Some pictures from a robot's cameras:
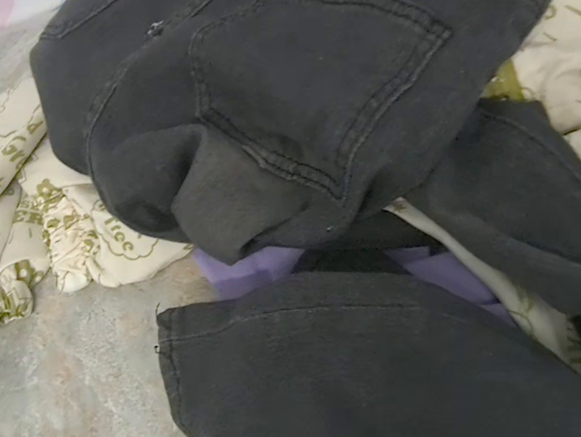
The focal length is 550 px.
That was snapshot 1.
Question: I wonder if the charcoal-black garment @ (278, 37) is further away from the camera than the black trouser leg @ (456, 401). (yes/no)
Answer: Yes

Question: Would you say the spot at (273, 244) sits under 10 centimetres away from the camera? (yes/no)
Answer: No

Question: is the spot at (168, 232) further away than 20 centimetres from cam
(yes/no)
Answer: Yes

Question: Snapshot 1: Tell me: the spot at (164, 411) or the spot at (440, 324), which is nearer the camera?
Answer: The spot at (440, 324)

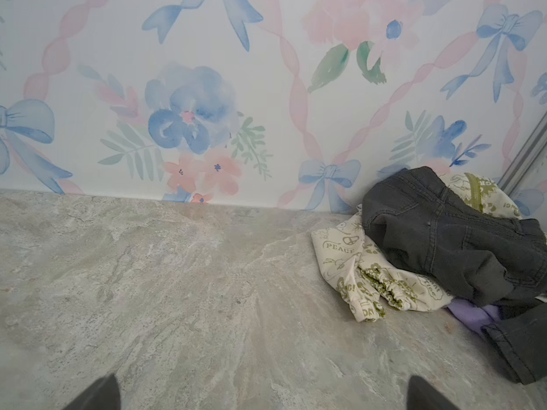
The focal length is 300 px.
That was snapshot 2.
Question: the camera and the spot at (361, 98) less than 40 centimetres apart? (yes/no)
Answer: No

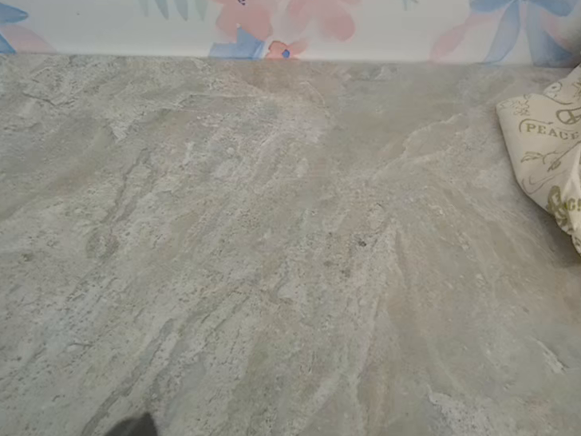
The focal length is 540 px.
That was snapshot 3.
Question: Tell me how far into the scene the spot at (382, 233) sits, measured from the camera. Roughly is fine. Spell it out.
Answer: Thirty-eight centimetres

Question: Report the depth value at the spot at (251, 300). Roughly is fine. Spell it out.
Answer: Thirty-four centimetres

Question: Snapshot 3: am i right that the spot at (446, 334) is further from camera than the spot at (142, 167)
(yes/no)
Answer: No

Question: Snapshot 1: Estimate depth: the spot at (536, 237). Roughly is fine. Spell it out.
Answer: Twenty-three centimetres

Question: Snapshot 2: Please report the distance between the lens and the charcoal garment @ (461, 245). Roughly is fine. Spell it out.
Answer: Forty-seven centimetres

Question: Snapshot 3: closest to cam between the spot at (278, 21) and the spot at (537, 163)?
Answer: The spot at (537, 163)

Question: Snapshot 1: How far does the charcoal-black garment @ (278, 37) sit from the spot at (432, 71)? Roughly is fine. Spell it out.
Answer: Eight centimetres

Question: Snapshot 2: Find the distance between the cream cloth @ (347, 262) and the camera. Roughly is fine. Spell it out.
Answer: Forty-two centimetres

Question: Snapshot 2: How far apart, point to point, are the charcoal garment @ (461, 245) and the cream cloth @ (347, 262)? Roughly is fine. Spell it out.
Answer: Nineteen centimetres

